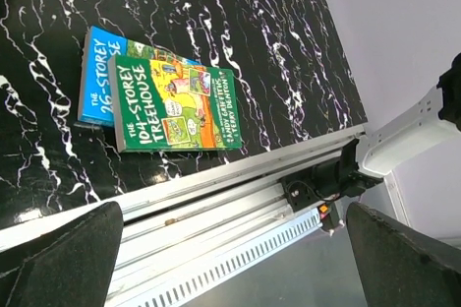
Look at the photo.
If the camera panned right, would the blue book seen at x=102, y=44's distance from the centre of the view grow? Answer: yes
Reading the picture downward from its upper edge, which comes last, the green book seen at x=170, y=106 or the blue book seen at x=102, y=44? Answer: the green book
